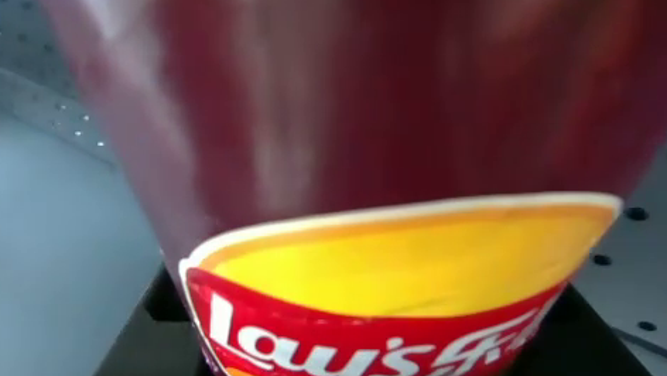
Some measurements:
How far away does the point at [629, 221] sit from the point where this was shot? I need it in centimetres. approx. 14.8 cm
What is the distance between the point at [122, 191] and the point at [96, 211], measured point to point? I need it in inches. approx. 0.9 in
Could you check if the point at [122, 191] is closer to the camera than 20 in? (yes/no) yes
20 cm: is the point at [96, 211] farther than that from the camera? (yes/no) yes
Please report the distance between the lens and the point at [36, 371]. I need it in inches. approx. 10.1 in
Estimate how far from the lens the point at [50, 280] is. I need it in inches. approx. 11.7 in
